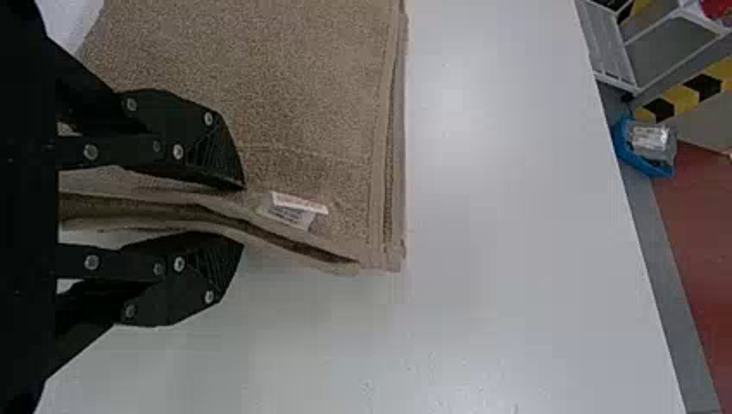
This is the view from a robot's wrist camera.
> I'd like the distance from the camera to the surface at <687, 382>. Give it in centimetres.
149
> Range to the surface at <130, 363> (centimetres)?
17
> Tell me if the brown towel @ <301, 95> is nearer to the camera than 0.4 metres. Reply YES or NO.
YES
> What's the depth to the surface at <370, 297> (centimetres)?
22
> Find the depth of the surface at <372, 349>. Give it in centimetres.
21
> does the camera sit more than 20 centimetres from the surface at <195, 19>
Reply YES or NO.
YES
